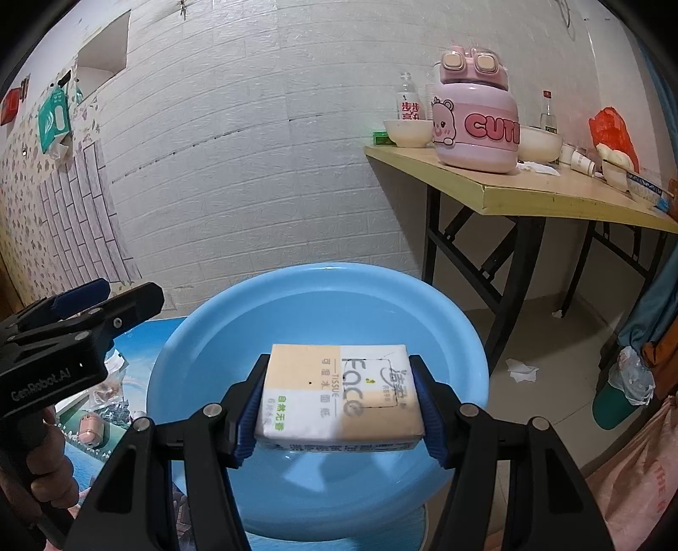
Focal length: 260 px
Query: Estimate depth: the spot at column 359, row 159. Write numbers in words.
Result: Twenty-seven inches.
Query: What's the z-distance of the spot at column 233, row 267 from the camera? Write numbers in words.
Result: Thirty-three inches.
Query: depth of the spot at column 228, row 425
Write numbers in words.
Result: Three inches.
